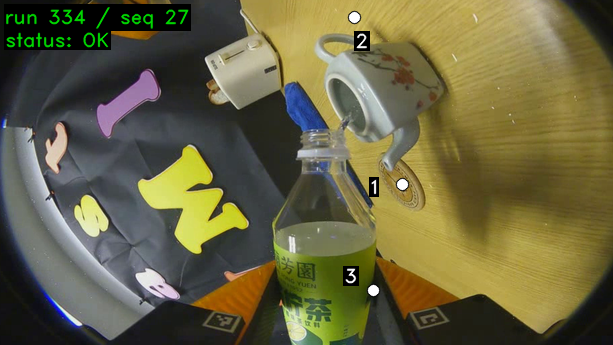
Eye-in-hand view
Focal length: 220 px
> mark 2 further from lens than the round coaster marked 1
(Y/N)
N.
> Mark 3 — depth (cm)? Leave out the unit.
10.3
